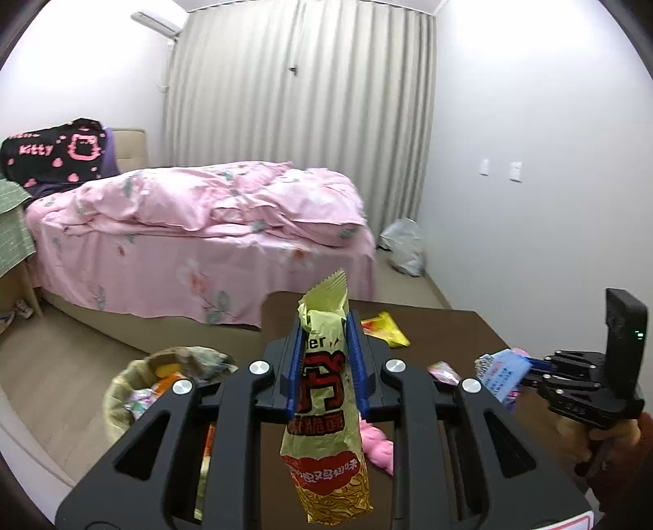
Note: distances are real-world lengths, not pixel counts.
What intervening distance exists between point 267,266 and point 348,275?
20.2 cm

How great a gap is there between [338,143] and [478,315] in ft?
6.587

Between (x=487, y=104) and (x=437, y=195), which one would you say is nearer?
(x=487, y=104)

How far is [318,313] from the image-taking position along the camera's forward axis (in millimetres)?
107

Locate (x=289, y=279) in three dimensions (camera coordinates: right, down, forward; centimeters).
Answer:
(-8.4, 4.7, 62.0)

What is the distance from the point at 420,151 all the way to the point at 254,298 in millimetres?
2142

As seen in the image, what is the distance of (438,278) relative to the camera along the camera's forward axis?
1.711 m

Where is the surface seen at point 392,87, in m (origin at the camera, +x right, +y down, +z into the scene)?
(0.643, -1.620, 1.886)

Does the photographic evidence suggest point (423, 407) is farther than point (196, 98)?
No

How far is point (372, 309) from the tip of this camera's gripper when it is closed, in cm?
41.6

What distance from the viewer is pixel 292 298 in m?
0.504

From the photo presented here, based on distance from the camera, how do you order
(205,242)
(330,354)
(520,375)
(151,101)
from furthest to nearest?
(151,101) > (205,242) > (520,375) > (330,354)

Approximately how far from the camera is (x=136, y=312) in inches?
27.35

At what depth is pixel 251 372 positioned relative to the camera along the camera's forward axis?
7.1 centimetres

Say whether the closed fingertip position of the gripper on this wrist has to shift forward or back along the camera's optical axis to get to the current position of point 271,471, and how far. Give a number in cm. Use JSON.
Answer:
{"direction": "forward", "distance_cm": 5.1}

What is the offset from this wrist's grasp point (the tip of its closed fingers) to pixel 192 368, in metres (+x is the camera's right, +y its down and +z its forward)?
(-0.205, 0.134, 0.196)

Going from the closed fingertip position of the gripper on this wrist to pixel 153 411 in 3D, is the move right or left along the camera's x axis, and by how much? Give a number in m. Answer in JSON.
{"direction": "left", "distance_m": 0.047}

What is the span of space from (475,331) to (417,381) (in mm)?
579

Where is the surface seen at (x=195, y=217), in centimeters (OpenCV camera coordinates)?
(-31.5, -10.6, 55.5)

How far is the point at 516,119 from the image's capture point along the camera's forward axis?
0.800 meters

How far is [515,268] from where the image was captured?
88.9cm

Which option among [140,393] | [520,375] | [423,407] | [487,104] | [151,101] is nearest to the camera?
[423,407]

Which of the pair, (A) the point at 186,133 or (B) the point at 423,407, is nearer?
(B) the point at 423,407

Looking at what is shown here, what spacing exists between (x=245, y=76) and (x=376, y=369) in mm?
2699

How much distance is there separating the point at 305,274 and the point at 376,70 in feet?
7.371

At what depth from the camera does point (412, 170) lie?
2.171 metres

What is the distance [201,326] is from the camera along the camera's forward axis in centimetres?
69.3
